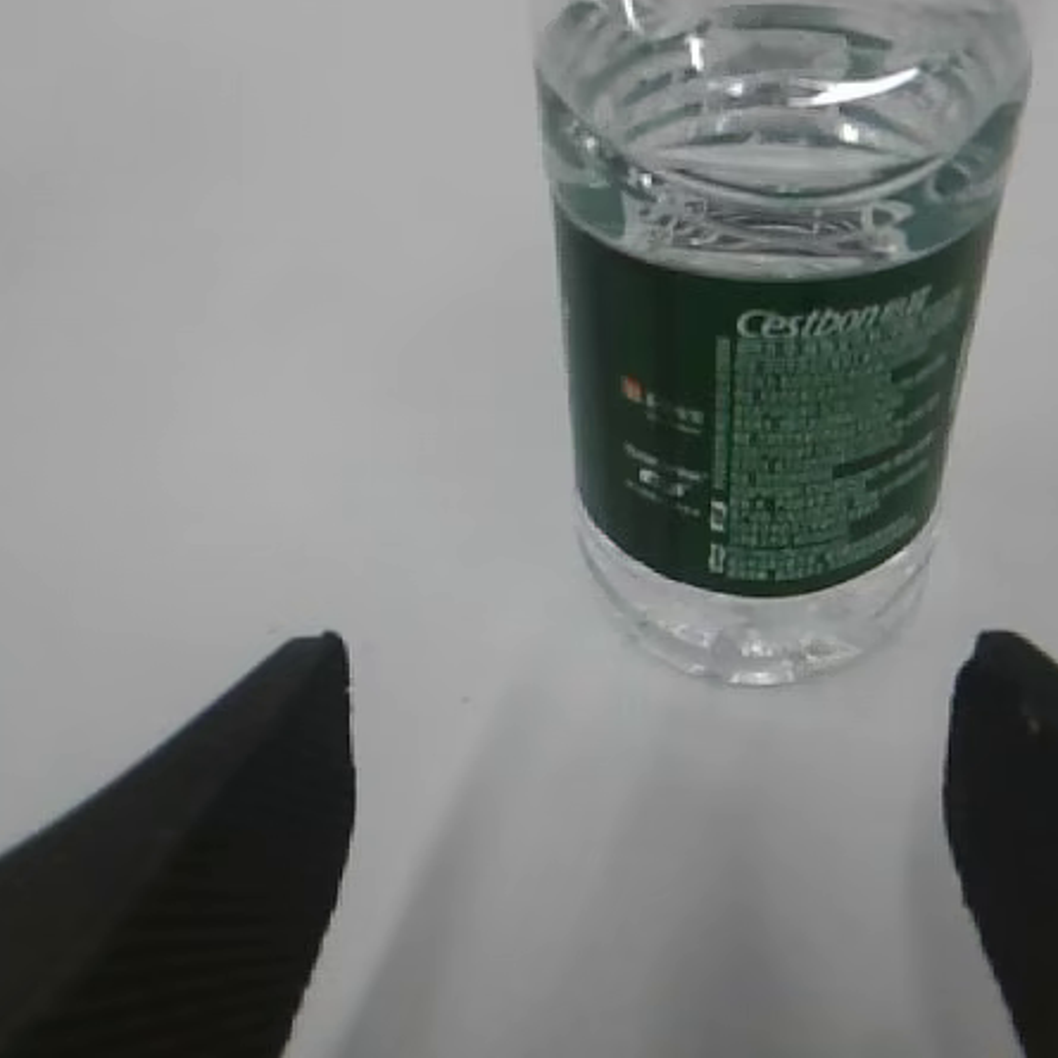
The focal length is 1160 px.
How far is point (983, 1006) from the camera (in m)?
0.150
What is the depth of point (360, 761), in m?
0.180
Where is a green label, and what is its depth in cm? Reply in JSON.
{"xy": [759, 422], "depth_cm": 14.6}
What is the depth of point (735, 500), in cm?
15.5
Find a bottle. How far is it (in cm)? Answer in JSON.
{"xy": [781, 96], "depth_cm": 12.8}
